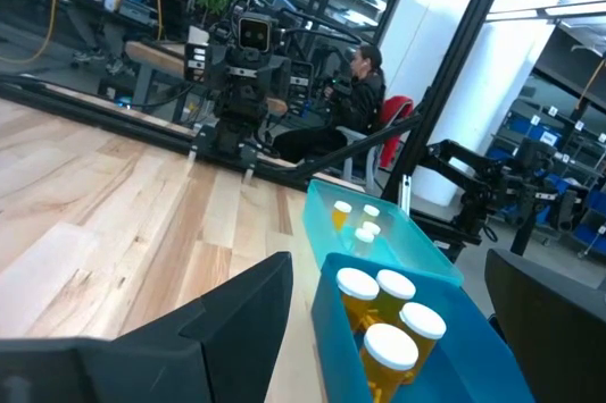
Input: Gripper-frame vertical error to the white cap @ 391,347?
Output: It's 0.156 m down in the gripper's frame.
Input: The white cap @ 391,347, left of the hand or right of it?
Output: For the white cap @ 391,347, it's right.
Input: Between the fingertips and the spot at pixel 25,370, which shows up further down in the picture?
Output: In the picture, the spot at pixel 25,370 appears further down.
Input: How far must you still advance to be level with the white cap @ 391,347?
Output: Something like 0.141 m.
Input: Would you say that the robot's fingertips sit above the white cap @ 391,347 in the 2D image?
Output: Yes.
